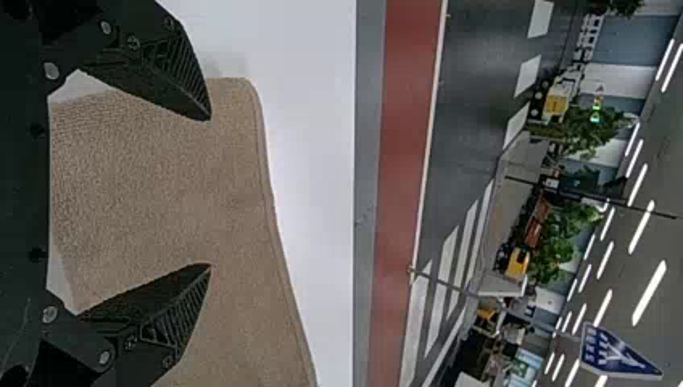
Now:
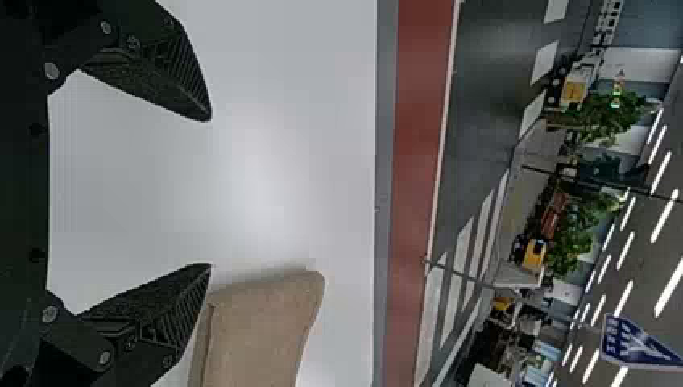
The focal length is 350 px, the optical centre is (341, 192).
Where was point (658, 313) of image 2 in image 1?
[635, 322]
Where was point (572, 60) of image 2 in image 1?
[554, 74]
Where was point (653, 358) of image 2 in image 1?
[628, 367]
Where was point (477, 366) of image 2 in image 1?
[462, 375]
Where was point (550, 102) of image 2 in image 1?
[533, 114]
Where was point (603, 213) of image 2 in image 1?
[584, 223]
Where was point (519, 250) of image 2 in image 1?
[503, 259]
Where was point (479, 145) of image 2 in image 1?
[464, 156]
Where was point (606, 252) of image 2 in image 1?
[587, 261]
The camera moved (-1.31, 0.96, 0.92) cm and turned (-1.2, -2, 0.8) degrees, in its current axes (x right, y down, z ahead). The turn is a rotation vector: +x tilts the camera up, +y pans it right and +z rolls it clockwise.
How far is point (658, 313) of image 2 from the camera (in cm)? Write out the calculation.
Match in image 1: (635, 322)
Lens distortion: small
Without the rotation = (635, 322) rotated by (1.2, 2, -0.8) degrees = (656, 313)
Parallax in x = 656 - 658 = -2 px, too small to triangulate
Depth by eye ≈ 555.5 cm
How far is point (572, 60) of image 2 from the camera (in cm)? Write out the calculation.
Match in image 1: (554, 74)
Lens distortion: small
Without the rotation = (554, 74) rotated by (1.2, 2, -0.8) degrees = (571, 60)
Parallax in x = 571 - 572 = -1 px, too small to triangulate
Depth by eye ≈ 874.0 cm
